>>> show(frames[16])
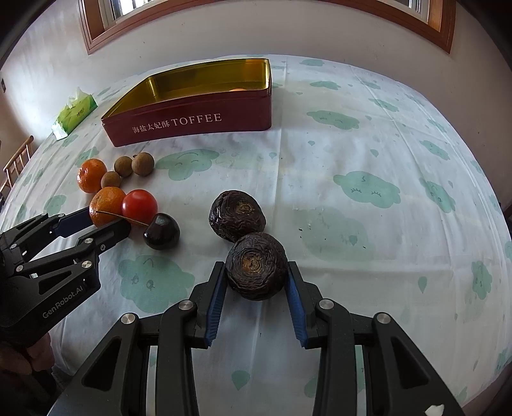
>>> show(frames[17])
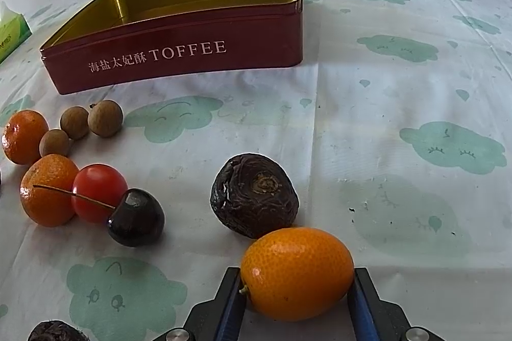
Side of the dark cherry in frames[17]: left.
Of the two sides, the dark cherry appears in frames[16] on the left.
